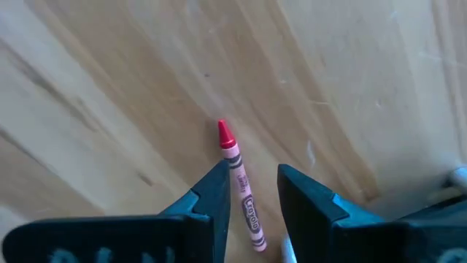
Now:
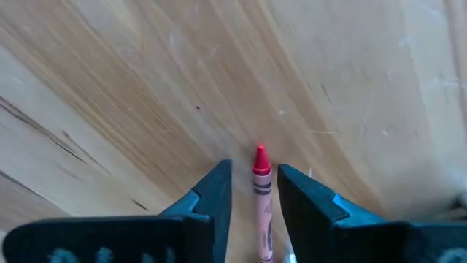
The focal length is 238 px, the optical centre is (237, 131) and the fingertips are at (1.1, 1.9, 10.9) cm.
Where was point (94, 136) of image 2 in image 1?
[106, 103]
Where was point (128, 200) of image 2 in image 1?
[133, 172]
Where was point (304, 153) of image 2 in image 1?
[304, 124]
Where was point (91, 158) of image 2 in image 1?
[101, 127]
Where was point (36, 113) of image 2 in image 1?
[55, 79]
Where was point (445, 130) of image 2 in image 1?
[433, 105]
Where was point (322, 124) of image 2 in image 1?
[320, 95]
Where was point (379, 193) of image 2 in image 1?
[374, 169]
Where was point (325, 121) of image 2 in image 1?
[323, 92]
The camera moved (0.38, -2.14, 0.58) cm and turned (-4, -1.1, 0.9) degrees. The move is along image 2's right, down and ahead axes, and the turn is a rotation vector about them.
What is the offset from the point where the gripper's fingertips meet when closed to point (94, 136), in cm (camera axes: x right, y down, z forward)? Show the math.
Same point in image 1: (106, 103)
Lens distortion: small
With the camera's turn undone = (106, 103) rotated by (4, 1.1, -0.9) degrees = (110, 88)
Parallax in y = 88 - 136 = -48 px
Pixels from centre = 88 - 131 = -43 px
Depth = (focal length * move down - pixels from centre * move ahead) / parallax = (238 * (-2.14) - (-43) * 0.58) / (-48) = (-509.32 - (-24.94)) / (-48) = -484.38 / (-48) = 10.1 cm
Right of the camera = (x - centre x) * depth / focal length = (94 - 237) * 10.1 / 238 = -6.1 cm
Down from the camera = (y - centre y) * depth / focal length = (136 - 131) * 10.1 / 238 = 0.2 cm
From the fingertips = (right, down, depth) - fingertips = (-6.1, 0.2, 10.1) - (1.1, 1.9, 10.9) = (-7.2, -1.7, -0.8) cm
Would the fingertips close on that exact spot? no
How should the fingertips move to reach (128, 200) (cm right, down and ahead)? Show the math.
Same point in image 1: (133, 172)
Lens distortion: small
With the camera's turn undone = (133, 172) rotated by (4, 1.1, -0.9) degrees = (140, 156)
Parallax in y = 156 - 200 = -44 px
Pixels from centre = 156 - 131 = 25 px
Depth = (focal length * move down - pixels from centre * move ahead) / parallax = (238 * (-2.14) - 25 * 0.58) / (-44) = (-509.32 - 14.5) / (-44) = -523.82 / (-44) = 11.9 cm
Right of the camera = (x - centre x) * depth / focal length = (128 - 237) * 11.9 / 238 = -5.5 cm
Down from the camera = (y - centre y) * depth / focal length = (200 - 131) * 11.9 / 238 = 3.5 cm
From the fingertips = (right, down, depth) - fingertips = (-5.5, 3.5, 11.9) - (1.1, 1.9, 10.9) = (-6.6, 1.6, 1.0) cm
Would the fingertips close on that exact spot? no
